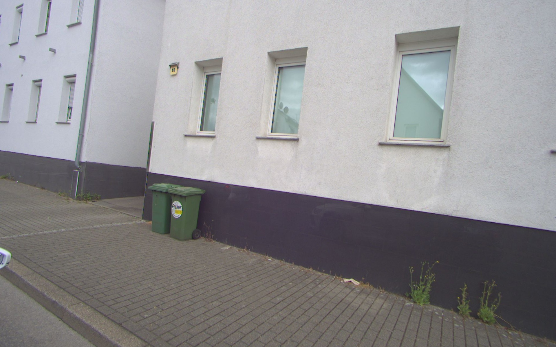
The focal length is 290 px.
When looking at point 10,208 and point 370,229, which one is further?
point 10,208

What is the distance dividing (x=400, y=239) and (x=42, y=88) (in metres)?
11.7

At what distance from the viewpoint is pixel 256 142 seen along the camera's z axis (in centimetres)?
507

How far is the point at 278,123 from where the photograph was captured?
521 centimetres

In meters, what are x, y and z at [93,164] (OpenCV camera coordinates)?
(-5.34, -0.45, 8.20)

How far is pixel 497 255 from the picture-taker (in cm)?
329

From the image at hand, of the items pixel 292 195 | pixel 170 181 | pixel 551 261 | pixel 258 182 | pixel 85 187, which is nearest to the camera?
pixel 551 261

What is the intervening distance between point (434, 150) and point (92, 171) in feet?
28.3

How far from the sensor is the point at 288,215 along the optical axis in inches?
183

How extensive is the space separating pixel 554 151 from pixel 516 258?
3.93 ft

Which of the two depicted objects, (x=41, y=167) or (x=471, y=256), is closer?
(x=471, y=256)

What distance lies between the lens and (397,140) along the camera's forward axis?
4182 mm

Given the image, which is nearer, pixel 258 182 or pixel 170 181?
pixel 258 182

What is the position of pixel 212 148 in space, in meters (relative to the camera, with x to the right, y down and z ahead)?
(-1.30, -0.62, 5.58)

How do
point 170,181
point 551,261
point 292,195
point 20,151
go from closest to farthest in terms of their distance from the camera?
point 551,261, point 292,195, point 170,181, point 20,151

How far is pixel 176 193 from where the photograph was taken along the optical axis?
16.8 feet

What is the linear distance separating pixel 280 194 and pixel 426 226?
86.0 inches

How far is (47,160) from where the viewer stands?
9.08 meters

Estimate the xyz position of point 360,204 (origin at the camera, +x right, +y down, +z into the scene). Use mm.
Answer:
(1156, 324, 4092)

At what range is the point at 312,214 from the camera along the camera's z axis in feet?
14.6

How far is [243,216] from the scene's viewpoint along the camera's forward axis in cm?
511

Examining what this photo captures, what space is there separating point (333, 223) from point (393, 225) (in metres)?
0.84

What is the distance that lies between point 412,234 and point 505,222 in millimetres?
1002
